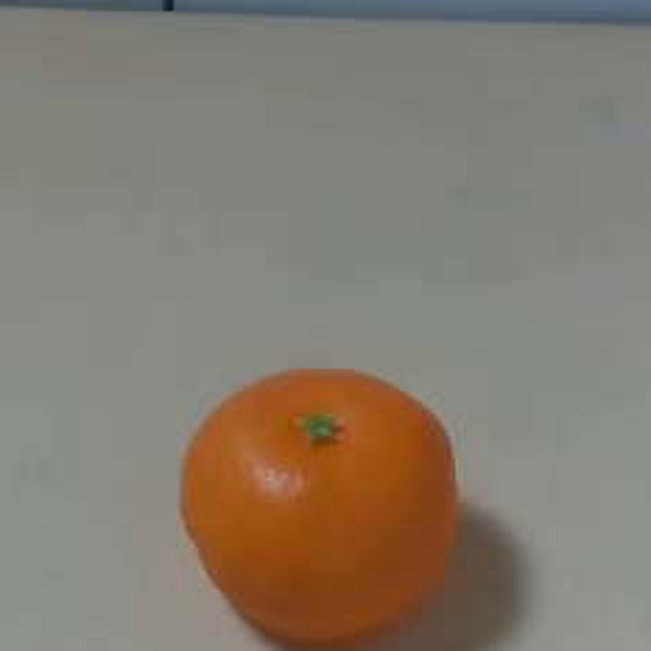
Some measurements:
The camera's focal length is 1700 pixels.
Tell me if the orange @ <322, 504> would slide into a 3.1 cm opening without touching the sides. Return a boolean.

false

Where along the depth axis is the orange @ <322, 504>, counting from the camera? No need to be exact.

43 cm

